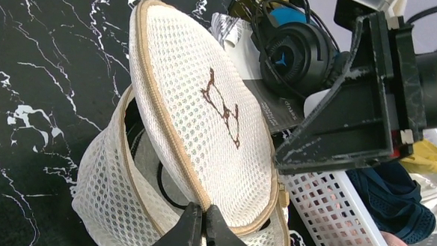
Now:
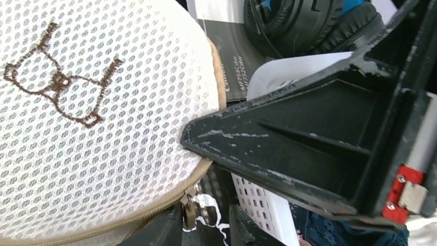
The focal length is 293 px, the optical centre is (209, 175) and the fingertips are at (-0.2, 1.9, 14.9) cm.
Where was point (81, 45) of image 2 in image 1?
[225, 88]
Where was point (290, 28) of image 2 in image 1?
[304, 74]
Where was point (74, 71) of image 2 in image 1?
[228, 106]
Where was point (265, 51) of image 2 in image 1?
[282, 95]
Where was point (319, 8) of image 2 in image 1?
[322, 58]
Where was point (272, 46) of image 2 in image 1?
[293, 89]
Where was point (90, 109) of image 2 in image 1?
[236, 136]
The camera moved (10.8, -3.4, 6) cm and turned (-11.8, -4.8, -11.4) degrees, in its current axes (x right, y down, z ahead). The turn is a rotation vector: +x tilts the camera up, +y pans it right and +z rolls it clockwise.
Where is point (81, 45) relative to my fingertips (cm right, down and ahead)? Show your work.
Same point in image 1: (225, 88)
Lens distortion: small
Corrected for the turn = (225, 88) rotated by (11.8, 4.8, 11.4) degrees = (277, 24)
Shift in x = 277 − 81 = 196 px
Pixels from centre = 277 − 209 = 68 px
Depth = (focal length × move right − pixels from centre × move ahead) ÷ shift = (293 × 10.8 − 68 × 6) ÷ 196 = (3164.4 − 408) ÷ 196 = 2756.4 ÷ 196 = 14.1 cm
Right of the camera = (x − centre x) × depth ÷ focal length = (81 − 209) × 14.1 ÷ 293 = -6.2 cm
Down from the camera = (y − centre y) × depth ÷ focal length = (45 − 175) × 14.1 ÷ 293 = -6.3 cm
From the fingertips = (right, down, depth) − fingertips = (-6.2, -6.3, 14.1) − (-0.2, 1.9, 14.9) = (-6.0, -8.2, -0.8) cm
Between the fingers? no
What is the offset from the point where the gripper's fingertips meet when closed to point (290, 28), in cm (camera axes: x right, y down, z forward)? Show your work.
Same point in image 1: (304, 74)
Lens distortion: small
Corrected for the turn = (304, 74) rotated by (11.8, 4.8, 11.4) degrees = (370, 23)
Shift in x = 370 − 290 = 80 px
Pixels from centre = 370 − 209 = 161 px
Depth = (focal length × move right − pixels from centre × move ahead) ÷ shift = (293 × 10.8 − 161 × 6) ÷ 80 = (3164.4 − 966) ÷ 80 = 2198.4 ÷ 80 = 27.5 cm
Right of the camera ≈ 7.7 cm
Down from the camera ≈ -14.0 cm
From the fingertips = (right, down, depth) − fingertips = (7.7, -14.0, 27.5) − (-0.2, 1.9, 14.9) = (7.9, -15.9, 12.6) cm
Between the fingers? no
